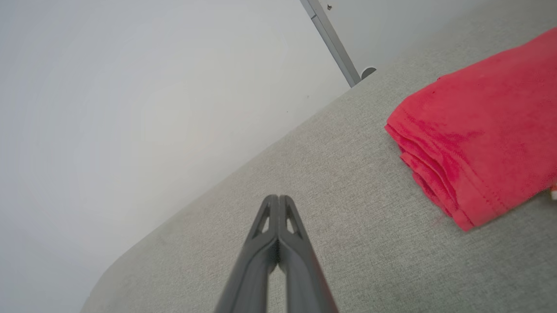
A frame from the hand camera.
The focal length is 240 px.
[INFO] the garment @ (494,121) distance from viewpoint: 15.5 cm
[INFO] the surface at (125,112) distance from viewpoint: 53.6 cm
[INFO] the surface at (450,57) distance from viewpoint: 28.2 cm
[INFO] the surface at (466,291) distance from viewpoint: 13.2 cm
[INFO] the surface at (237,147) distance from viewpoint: 65.1 cm
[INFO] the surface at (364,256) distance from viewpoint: 18.0 cm
